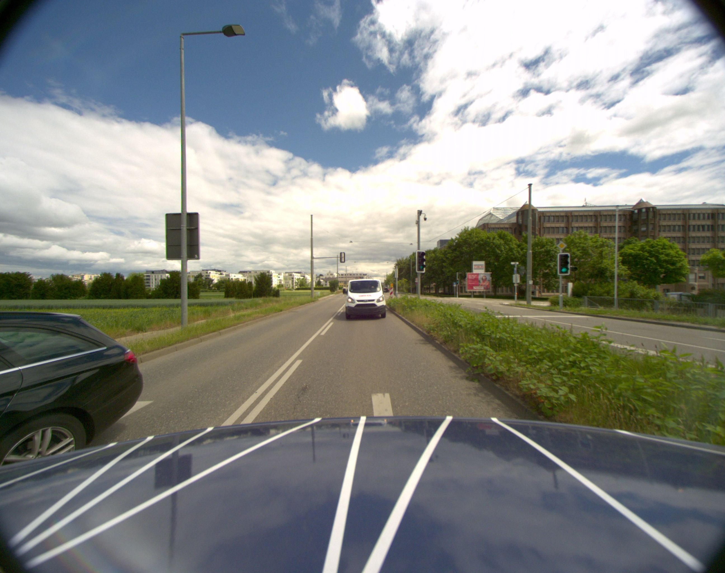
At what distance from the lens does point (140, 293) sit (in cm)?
4599

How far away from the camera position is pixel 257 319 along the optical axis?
12.2m

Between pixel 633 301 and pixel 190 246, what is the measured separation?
107 feet

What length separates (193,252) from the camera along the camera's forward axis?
8629mm

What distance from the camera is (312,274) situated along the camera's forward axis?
32451 mm

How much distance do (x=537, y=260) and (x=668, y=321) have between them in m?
33.7

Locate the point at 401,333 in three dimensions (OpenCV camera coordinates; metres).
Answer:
(1.30, 1.53, 8.83)

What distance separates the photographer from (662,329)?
9321 mm

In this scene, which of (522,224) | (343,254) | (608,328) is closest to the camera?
(608,328)

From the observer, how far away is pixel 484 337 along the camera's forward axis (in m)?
5.00

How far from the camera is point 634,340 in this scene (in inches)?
295

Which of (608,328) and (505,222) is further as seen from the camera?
(505,222)

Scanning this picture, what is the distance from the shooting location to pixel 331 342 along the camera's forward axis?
7.86 meters

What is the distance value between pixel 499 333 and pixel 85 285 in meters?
68.6

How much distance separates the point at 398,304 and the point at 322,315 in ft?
15.0

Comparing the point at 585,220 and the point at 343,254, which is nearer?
the point at 343,254

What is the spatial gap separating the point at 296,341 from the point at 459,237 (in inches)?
2109

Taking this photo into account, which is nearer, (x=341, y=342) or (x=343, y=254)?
(x=341, y=342)

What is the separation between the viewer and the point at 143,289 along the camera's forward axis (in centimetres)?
4647

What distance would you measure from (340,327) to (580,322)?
34.2 ft

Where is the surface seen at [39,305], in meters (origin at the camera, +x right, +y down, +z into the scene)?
(-42.09, 2.16, 32.98)

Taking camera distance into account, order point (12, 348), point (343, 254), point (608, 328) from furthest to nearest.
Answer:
point (343, 254) > point (608, 328) > point (12, 348)

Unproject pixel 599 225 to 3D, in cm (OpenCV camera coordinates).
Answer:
(6155, -1667, 6643)
